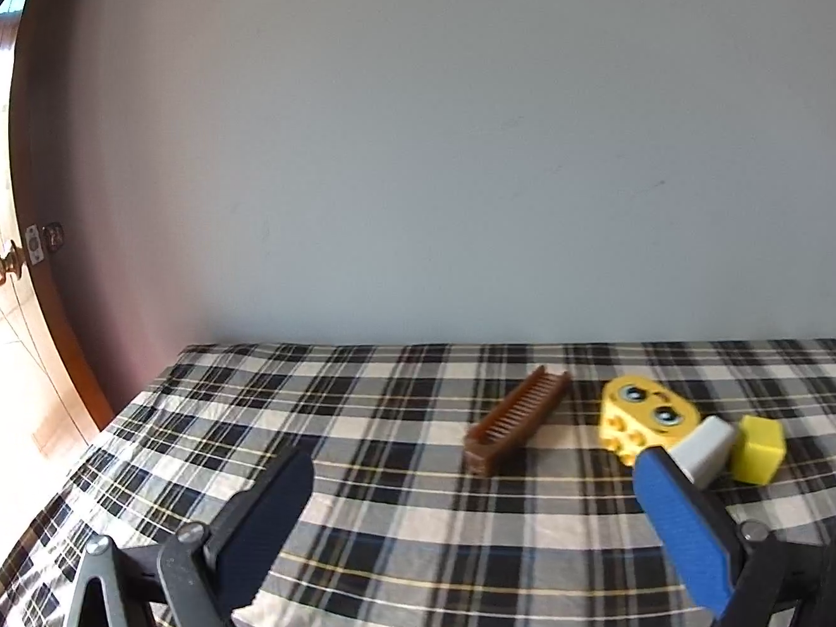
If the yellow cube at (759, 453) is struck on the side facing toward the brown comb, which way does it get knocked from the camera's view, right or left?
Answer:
Right.
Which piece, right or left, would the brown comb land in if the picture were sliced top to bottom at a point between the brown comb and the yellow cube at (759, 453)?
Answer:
Left.
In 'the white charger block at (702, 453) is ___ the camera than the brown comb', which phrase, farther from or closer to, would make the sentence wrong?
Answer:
Farther from.
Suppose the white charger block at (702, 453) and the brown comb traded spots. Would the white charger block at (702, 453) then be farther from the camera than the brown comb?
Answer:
Yes.
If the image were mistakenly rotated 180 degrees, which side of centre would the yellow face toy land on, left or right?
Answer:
Left.
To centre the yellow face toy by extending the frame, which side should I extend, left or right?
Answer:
Right.
